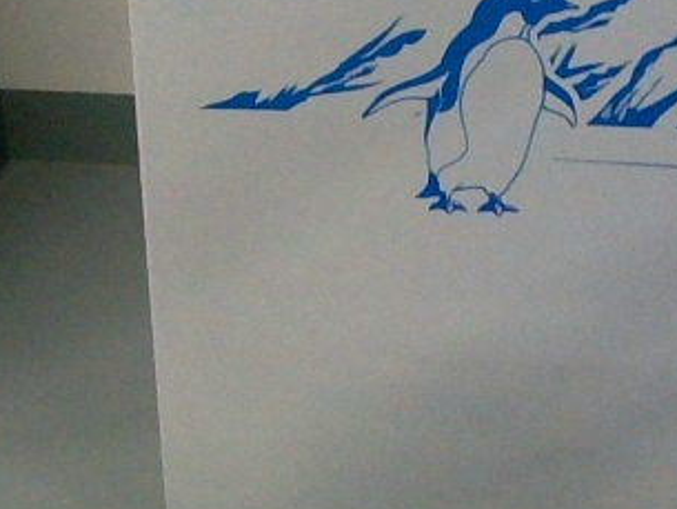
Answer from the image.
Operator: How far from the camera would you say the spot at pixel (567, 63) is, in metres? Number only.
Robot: 0.420
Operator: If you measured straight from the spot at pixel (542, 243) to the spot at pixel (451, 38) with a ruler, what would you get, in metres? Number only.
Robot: 0.124
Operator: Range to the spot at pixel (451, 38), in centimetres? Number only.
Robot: 41.5
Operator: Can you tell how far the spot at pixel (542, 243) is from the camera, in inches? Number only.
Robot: 18.7
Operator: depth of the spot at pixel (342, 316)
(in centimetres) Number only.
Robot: 50.8
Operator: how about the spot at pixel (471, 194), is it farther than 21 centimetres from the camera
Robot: Yep.
